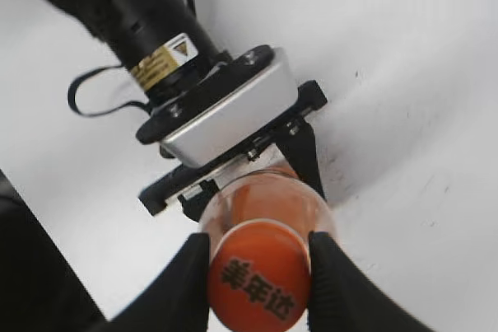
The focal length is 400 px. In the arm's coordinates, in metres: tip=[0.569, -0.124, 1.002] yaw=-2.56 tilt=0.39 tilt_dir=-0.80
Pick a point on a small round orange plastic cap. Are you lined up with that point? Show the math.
Small round orange plastic cap: at (258, 284)
Where the gripper would land: (260, 267)
Gap right in the image ≈ 0.001 m
Gap up in the image ≈ 0.001 m
Image right, in the arm's axes = (cos(yaw), sin(yaw)) = (cos(-2.56), sin(-2.56)) = (-0.836, -0.549)
Image up, in the arm's axes = (-sin(yaw), cos(yaw)) = (0.549, -0.836)
Move = gap right × image right + gap up × image up = 0.001 × (-0.836, -0.549) + 0.001 × (0.549, -0.836) = (0.000, -0.001) m
Target = tip + move = (0.569, -0.124) + (0.000, -0.001) = (0.569, -0.125) m
Length of the move = √(0.000² + (-0.001)²) = 0.001 m
Lined up (within 0.02 m)? 0.001 < 0.02, so yes
